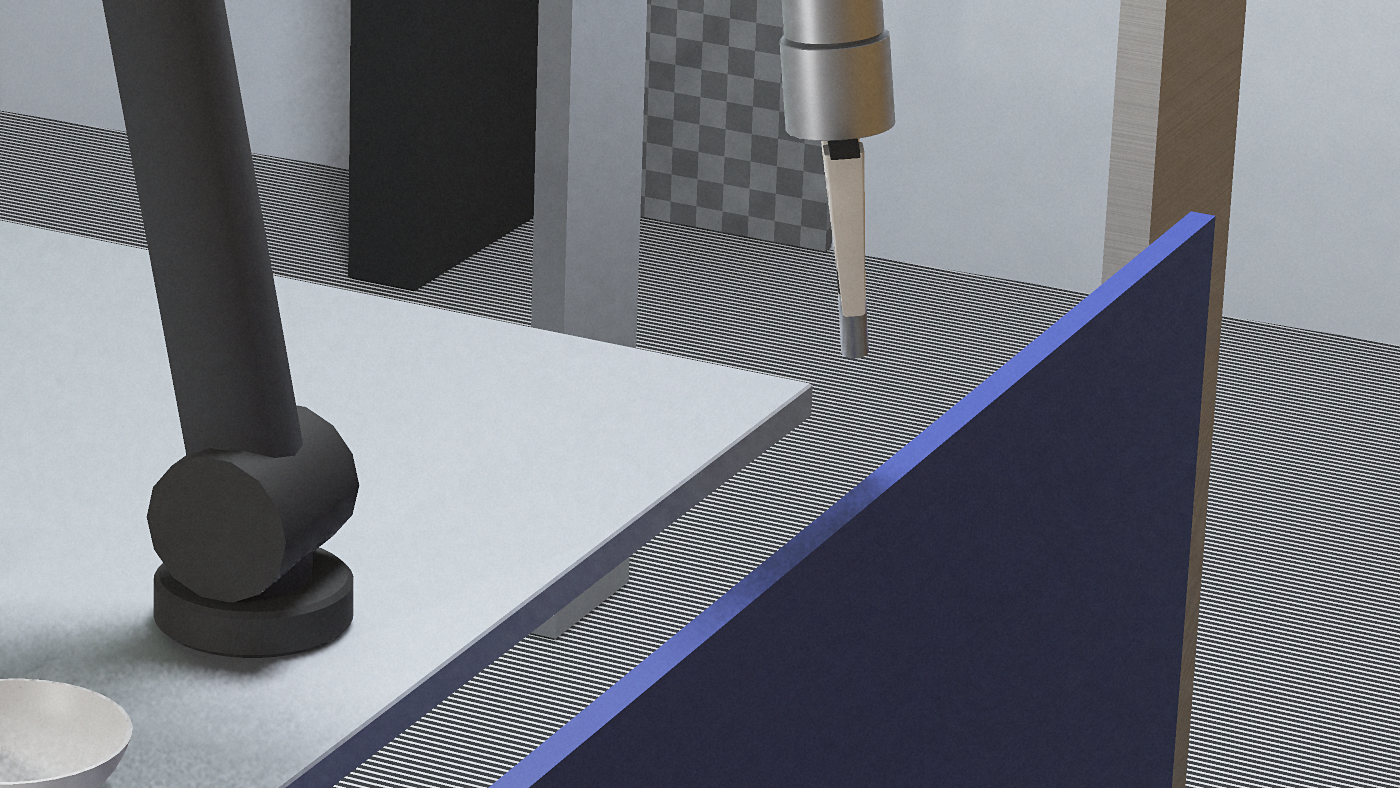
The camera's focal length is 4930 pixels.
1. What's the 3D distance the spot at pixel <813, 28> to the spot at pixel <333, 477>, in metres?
about 0.5 meters
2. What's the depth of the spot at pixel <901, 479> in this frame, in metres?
about 3.3 meters
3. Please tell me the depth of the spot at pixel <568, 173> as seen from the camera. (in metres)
about 5.0 meters
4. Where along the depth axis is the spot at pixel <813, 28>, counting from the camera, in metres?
about 3.1 meters
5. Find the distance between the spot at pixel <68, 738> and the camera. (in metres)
about 3.2 meters
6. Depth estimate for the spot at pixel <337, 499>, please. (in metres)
about 3.5 meters
